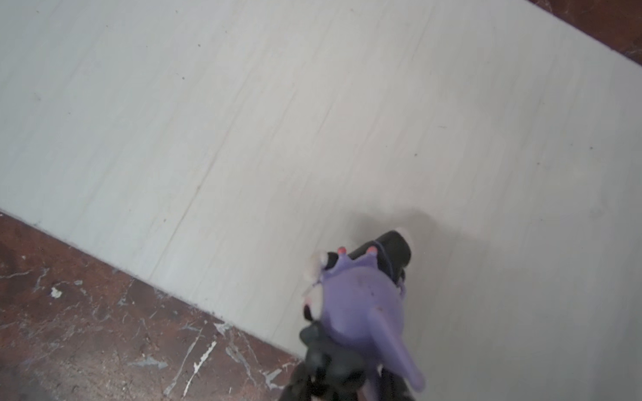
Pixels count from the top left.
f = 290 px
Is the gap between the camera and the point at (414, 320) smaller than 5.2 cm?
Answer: No
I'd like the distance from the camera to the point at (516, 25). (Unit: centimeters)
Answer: 14.8 cm
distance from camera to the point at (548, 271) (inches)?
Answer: 5.1 in
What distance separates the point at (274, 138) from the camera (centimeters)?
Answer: 13.3 cm
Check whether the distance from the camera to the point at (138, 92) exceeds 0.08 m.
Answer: Yes
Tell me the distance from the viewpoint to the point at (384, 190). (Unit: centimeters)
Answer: 13.1 cm
